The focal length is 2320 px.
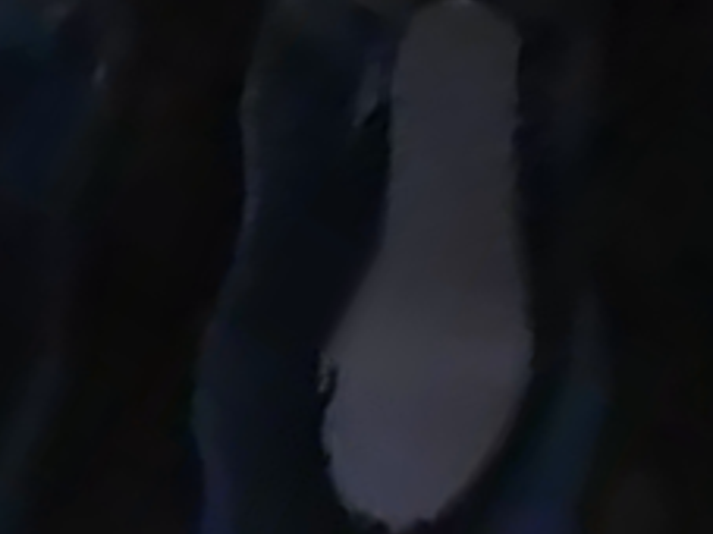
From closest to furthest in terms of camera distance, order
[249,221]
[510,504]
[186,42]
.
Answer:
[510,504]
[249,221]
[186,42]

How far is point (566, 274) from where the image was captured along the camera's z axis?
0.849m

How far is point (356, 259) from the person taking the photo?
0.815 metres

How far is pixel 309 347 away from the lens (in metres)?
0.803

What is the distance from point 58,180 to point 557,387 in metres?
0.235

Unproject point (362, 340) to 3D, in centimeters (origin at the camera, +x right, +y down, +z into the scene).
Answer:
(0.2, 2.5, 79.6)

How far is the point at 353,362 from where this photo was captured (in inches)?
31.11

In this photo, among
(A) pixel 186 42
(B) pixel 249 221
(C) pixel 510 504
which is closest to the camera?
(C) pixel 510 504

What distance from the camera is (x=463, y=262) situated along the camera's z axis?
2.692ft

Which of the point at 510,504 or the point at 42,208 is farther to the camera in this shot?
the point at 42,208

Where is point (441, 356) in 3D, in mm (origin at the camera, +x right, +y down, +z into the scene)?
(29, 31, 801)

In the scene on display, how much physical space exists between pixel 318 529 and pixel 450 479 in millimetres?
49

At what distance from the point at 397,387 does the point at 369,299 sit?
0.034 metres

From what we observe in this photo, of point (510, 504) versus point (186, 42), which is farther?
point (186, 42)

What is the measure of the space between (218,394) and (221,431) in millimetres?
17

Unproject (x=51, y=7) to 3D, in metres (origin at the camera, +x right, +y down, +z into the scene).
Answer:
(-0.129, -0.109, 0.984)

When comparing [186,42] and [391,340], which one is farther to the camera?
[186,42]

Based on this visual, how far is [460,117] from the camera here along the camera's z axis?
83.9cm

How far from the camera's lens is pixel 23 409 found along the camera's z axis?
80.4 centimetres

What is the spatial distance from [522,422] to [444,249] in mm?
68

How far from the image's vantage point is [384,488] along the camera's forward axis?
2.574ft

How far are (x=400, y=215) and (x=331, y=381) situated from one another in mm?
70

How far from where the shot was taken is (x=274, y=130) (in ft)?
2.990
